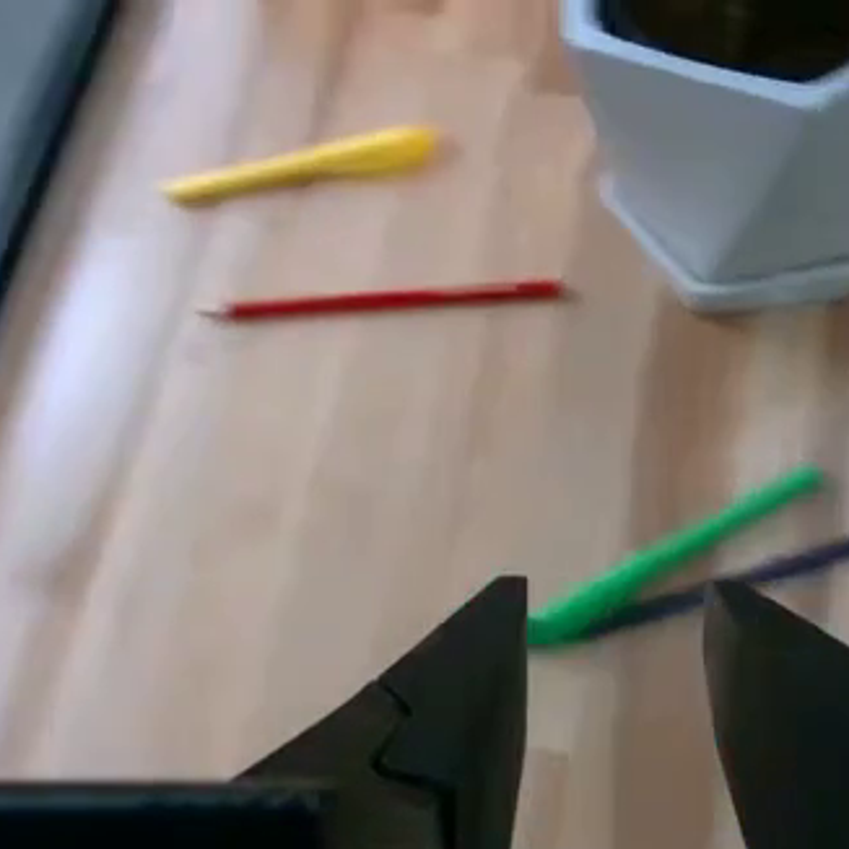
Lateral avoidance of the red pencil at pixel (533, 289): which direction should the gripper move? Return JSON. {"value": "right"}
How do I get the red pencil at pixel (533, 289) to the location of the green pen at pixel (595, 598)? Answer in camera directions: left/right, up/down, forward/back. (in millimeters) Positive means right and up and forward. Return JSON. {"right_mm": 25, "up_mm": -129, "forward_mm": -50}
